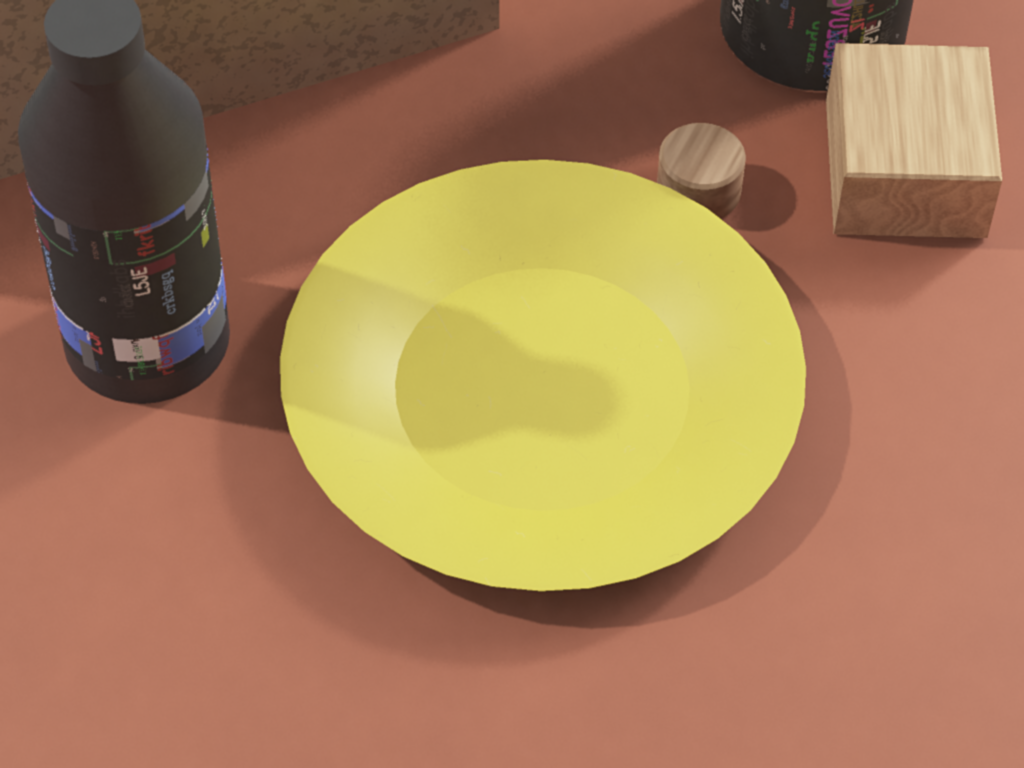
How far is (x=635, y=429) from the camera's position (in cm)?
94.2

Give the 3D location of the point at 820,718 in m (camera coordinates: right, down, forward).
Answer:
(0.102, 0.110, 0.882)

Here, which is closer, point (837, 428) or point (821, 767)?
point (821, 767)

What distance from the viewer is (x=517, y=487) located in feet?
3.043

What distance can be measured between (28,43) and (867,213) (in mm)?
312

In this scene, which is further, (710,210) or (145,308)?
(710,210)

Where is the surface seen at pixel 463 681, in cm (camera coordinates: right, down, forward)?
(-1.6, 9.9, 88.8)

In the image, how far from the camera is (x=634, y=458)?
36.81 inches

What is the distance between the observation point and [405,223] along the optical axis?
97.9 cm

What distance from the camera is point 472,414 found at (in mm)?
945

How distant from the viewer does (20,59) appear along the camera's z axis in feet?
3.157

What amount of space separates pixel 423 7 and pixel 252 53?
6.9 cm

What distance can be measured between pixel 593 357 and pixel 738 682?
137 mm

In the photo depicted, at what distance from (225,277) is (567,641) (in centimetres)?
19.6

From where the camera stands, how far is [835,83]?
1003mm

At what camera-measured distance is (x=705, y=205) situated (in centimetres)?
99.0

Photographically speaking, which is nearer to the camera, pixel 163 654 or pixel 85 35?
pixel 85 35
